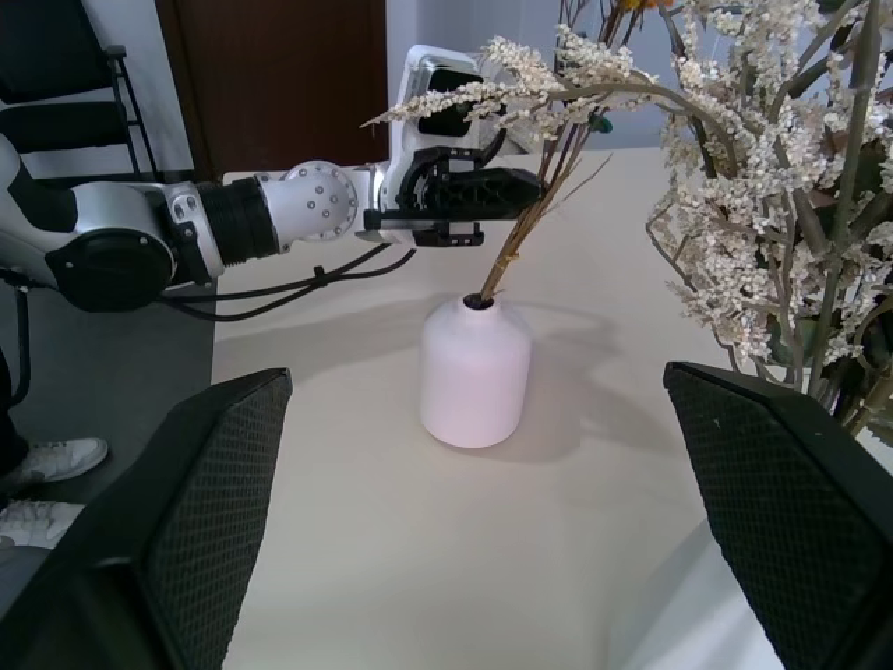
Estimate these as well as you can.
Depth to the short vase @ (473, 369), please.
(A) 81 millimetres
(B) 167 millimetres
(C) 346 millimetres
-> (C)
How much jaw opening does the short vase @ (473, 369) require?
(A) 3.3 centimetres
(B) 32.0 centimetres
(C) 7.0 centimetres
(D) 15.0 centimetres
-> (C)
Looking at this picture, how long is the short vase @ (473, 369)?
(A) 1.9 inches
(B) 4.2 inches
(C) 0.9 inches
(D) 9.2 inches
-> (B)
